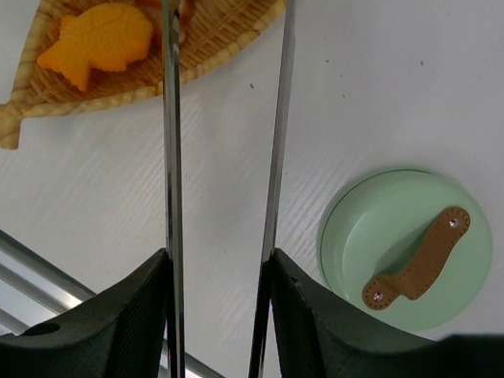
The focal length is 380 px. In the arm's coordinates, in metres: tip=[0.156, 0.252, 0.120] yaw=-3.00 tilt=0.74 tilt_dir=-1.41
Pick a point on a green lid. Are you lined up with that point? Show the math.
Green lid: at (373, 228)
Spot straight below the gripper: (224, 211)
Gap right in the image ≈ 0.093 m
Gap up in the image ≈ -0.006 m
Image right, in the arm's axes = (cos(yaw), sin(yaw)) = (cos(-3.00), sin(-3.00)) = (-0.990, -0.141)
Image up, in the arm's axes = (-sin(yaw), cos(yaw)) = (0.141, -0.990)
Move = gap right · image right + gap up · image up = 0.093 · (-0.990, -0.141) + (-0.006) · (0.141, -0.990) = (-0.093, -0.007) m
Target = tip + move = (0.156, 0.252) + (-0.093, -0.007) = (0.063, 0.245) m
Distance to move = √((-0.093)² + (-0.007)²) = 0.093 m
Lined up (within 0.02 m)? 0.093 ≥ 0.02, so no
